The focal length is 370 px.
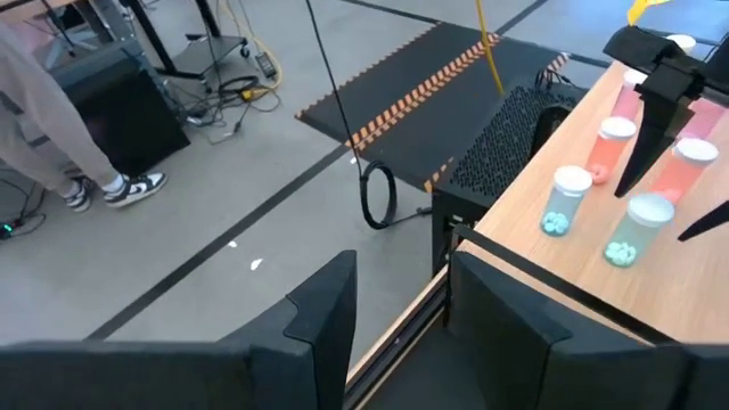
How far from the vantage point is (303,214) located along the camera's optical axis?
1737 millimetres

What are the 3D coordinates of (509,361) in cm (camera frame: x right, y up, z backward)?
(2.7, -3.0, -7.1)

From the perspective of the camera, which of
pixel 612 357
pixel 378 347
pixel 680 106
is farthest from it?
pixel 378 347

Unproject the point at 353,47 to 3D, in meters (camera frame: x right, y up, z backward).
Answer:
(-0.102, 1.203, -2.746)

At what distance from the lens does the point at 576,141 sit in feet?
1.278

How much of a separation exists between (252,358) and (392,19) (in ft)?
10.872

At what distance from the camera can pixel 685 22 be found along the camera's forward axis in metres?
2.267

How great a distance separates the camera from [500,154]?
100.2 cm

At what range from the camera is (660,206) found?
0.254 metres

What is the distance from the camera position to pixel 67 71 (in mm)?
1778

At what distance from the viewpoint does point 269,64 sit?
2687 mm

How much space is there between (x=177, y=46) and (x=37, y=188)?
1.509m

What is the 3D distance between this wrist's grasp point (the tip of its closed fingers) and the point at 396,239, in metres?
1.470

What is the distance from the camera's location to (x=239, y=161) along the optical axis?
6.767 feet

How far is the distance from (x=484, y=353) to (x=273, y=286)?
150.2 cm

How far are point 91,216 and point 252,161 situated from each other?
880 mm

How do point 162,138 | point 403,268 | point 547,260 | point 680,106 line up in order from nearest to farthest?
point 680,106
point 547,260
point 403,268
point 162,138

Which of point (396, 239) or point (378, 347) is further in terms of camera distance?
point (396, 239)

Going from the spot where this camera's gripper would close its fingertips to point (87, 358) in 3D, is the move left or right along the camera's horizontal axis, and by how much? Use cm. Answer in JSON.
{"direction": "left", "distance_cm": 3.7}

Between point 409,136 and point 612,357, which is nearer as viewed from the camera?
point 612,357

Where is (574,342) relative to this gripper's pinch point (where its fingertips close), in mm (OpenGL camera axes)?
(23, -2, 52)

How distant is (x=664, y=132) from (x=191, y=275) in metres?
1.694

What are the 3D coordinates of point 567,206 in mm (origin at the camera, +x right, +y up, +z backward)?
(160, 1, -293)

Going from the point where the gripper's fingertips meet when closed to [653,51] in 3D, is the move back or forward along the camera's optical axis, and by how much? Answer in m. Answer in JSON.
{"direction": "forward", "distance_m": 0.124}

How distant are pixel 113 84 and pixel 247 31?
60.14 inches

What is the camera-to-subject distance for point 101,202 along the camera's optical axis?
1.990 m

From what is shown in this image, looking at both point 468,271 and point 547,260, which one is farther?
point 547,260
